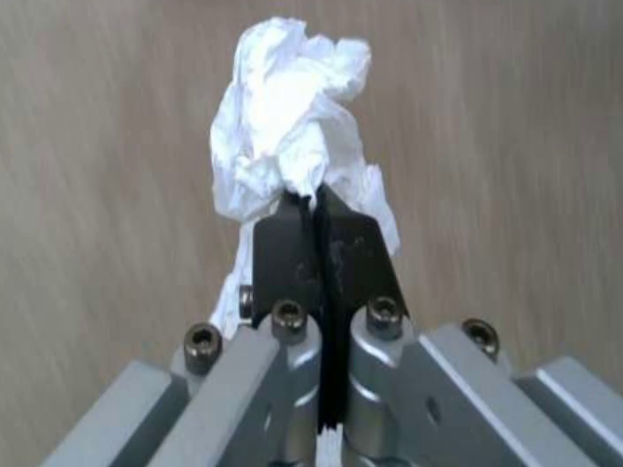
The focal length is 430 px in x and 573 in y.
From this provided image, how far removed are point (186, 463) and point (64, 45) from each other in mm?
396

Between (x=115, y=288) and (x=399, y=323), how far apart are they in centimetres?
22.6

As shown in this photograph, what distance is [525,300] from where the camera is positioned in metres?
0.285

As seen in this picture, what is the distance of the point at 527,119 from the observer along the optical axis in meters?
0.354

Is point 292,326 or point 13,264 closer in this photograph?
point 292,326

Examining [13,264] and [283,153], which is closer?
[283,153]

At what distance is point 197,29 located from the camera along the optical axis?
38.0 centimetres

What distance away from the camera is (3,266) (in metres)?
0.268

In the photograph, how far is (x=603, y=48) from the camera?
39.7 cm

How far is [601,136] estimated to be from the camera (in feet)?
1.150

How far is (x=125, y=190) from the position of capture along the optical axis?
301 mm

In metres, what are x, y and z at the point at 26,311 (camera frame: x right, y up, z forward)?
(-0.181, -0.037, 0.256)

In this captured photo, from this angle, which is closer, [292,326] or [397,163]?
[292,326]

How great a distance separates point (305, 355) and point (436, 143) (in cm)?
27.5

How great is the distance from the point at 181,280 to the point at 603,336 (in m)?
0.260

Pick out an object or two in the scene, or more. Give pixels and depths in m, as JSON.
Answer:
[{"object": "tissue", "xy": [291, 118], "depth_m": 0.140}]

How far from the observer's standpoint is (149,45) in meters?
0.369

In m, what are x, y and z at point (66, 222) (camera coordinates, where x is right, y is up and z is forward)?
(-0.172, 0.005, 0.285)
